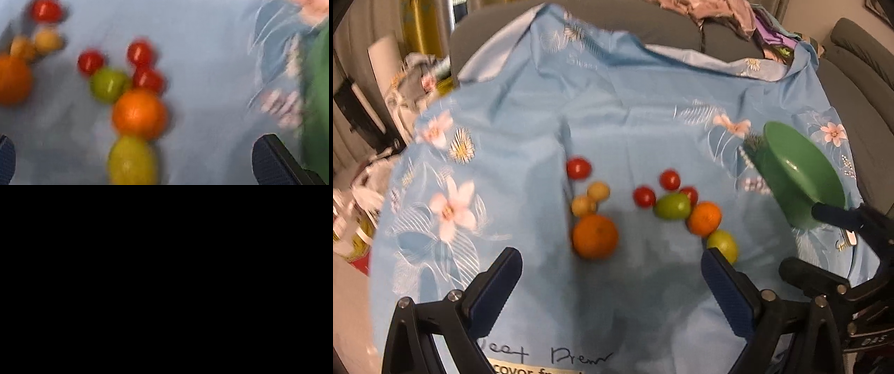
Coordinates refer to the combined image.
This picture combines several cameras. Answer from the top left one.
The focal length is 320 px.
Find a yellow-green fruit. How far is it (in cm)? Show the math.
Pixel: (132, 166)
Opposite edges: (106, 167), (158, 167)
Span in the image = 158 - 106 = 52 px
True span ≈ 3.6 cm
Depth = focal length · true span / span in the image = 320 · 3.6 / 52 = 22.2 cm
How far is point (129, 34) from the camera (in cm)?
32.6
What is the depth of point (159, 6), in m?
0.35
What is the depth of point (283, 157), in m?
0.09
